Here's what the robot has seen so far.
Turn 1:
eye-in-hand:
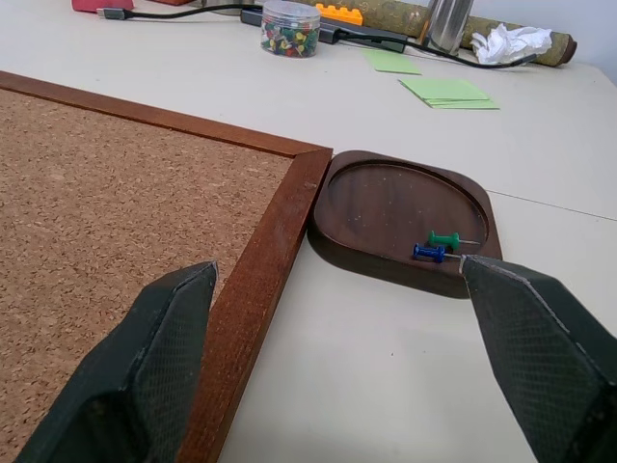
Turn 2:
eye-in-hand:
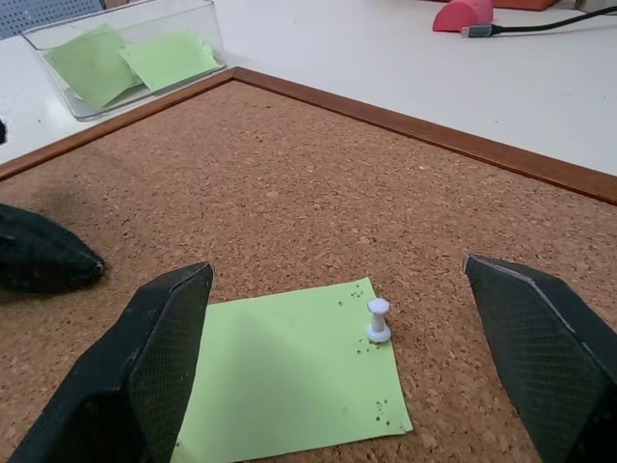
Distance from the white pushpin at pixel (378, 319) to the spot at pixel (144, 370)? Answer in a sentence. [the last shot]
Between the spot at pixel (144, 370) and the white pushpin at pixel (378, 319), the distance is 0.070 meters.
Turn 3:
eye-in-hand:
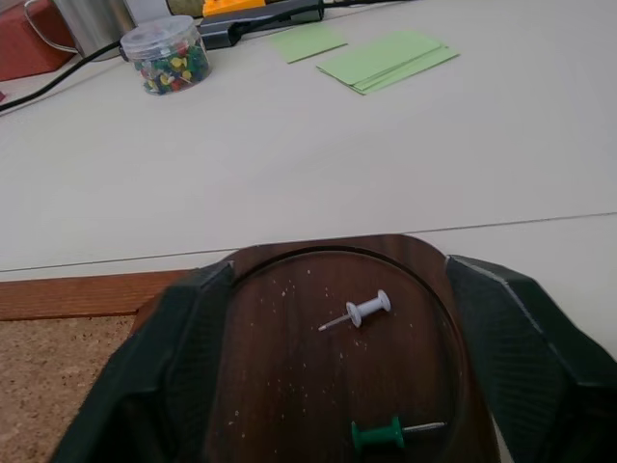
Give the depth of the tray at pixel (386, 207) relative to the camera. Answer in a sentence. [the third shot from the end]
The distance from the camera to the tray at pixel (386, 207) is 0.193 meters.
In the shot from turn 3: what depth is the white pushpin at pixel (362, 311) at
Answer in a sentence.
Seen from the camera, the white pushpin at pixel (362, 311) lies at a depth of 0.125 meters.
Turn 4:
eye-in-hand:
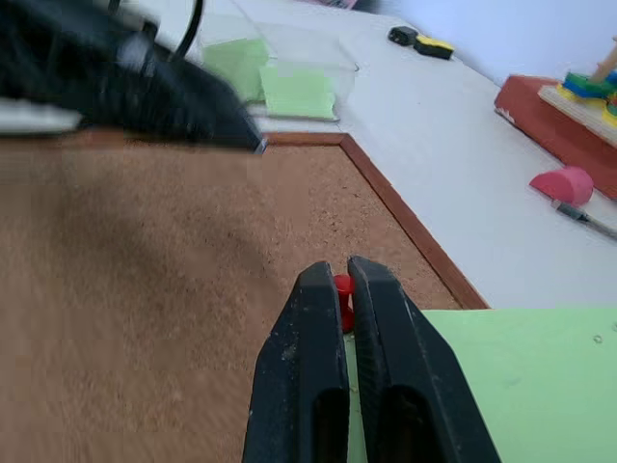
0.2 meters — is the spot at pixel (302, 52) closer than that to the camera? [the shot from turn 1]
No.
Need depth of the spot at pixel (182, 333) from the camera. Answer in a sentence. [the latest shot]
The distance between the camera and the spot at pixel (182, 333) comes out to 0.166 meters.
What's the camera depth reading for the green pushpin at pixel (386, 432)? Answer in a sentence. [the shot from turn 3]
The picture puts the green pushpin at pixel (386, 432) at a depth of 0.097 meters.
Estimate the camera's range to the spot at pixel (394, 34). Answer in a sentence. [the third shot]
From the lens, the spot at pixel (394, 34) is about 0.310 meters away.
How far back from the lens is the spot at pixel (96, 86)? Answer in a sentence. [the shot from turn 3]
The distance between the lens and the spot at pixel (96, 86) is 0.364 meters.
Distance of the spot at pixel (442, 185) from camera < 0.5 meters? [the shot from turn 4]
Yes.
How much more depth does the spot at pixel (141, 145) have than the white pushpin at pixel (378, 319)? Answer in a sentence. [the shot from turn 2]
From the viewpoint, the spot at pixel (141, 145) is farther than the white pushpin at pixel (378, 319) by approximately 0.122 meters.
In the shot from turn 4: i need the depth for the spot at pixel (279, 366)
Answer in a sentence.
From the lens, the spot at pixel (279, 366) is about 0.065 meters away.
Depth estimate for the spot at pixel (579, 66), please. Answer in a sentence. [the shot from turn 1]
The camera sees the spot at pixel (579, 66) at a depth of 0.537 meters.
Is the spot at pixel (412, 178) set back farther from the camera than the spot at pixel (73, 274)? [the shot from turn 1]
Yes.
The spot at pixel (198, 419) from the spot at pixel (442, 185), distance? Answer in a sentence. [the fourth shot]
Taking depth into account, the spot at pixel (198, 419) and the spot at pixel (442, 185) are 0.281 meters apart.
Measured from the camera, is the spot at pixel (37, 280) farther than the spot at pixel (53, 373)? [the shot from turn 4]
Yes.
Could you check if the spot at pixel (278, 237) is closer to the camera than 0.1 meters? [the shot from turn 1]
No.
